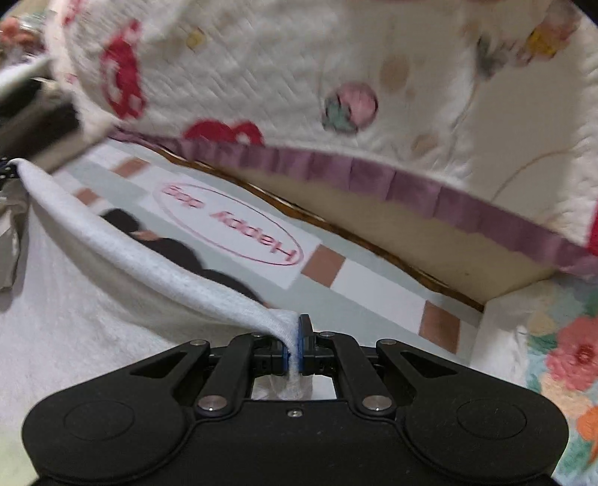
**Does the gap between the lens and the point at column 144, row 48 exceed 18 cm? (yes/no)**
Yes.

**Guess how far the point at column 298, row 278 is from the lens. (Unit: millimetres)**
It's about 364 mm away.

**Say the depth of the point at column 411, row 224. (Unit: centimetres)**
36.4 cm, roughly.

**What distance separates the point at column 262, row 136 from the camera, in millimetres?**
391 mm or so.

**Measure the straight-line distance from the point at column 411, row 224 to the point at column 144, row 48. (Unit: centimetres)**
Close to 56.6 cm.

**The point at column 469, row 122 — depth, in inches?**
Its depth is about 9.3 in.

